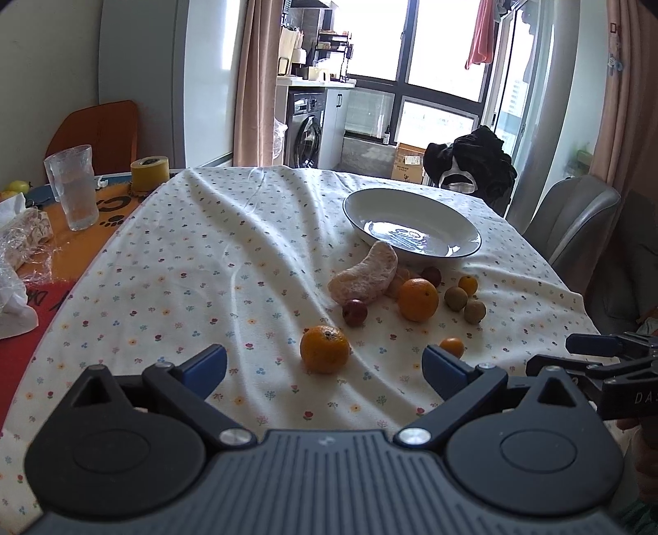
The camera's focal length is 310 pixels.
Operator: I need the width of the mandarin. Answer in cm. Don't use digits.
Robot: four centimetres
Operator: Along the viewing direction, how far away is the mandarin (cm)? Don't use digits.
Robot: twenty-three centimetres
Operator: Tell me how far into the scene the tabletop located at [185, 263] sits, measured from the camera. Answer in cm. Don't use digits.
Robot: thirty-four centimetres
